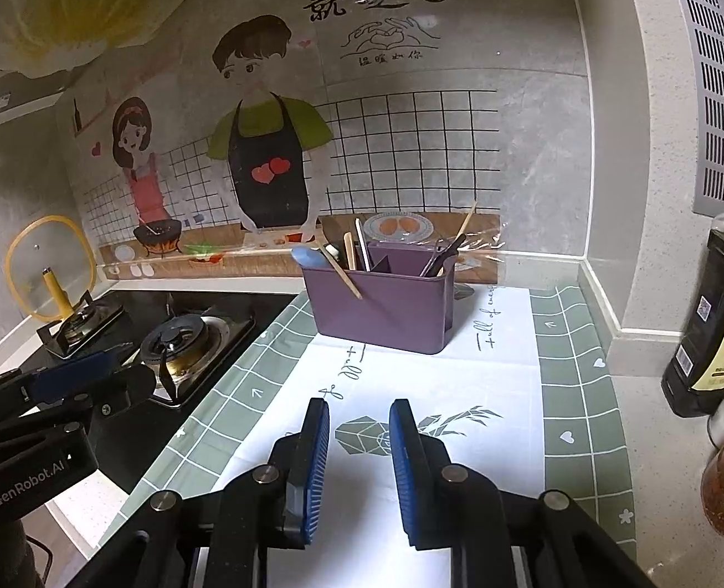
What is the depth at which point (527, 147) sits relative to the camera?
1.379 feet

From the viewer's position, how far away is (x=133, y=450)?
0.308m

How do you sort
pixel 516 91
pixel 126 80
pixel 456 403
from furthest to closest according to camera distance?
pixel 126 80
pixel 516 91
pixel 456 403

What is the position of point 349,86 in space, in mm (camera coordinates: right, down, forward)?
(-19, -323, 457)

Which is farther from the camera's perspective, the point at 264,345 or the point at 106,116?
the point at 106,116

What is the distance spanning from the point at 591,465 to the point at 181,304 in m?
0.713

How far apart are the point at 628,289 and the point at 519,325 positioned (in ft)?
0.554

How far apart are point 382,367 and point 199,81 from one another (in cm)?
62.1

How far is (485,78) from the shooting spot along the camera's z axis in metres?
0.390

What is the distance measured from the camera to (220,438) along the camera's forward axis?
322mm

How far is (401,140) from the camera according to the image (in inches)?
18.91

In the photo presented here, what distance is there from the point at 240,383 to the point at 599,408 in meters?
0.410

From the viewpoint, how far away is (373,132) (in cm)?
48.7

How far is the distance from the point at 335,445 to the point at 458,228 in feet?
1.232

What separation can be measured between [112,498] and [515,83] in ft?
2.377

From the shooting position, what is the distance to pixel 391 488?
258 mm

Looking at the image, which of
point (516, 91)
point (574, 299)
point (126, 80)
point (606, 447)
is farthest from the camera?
point (126, 80)

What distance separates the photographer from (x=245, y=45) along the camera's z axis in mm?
457

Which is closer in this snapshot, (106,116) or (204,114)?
(204,114)

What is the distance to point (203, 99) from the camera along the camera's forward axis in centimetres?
53.5

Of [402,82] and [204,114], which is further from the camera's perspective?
[204,114]

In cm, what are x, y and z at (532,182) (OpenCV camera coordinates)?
(25.1, -16.9, 44.4)

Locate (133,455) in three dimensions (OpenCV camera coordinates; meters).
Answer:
(-0.270, 0.185, 0.302)
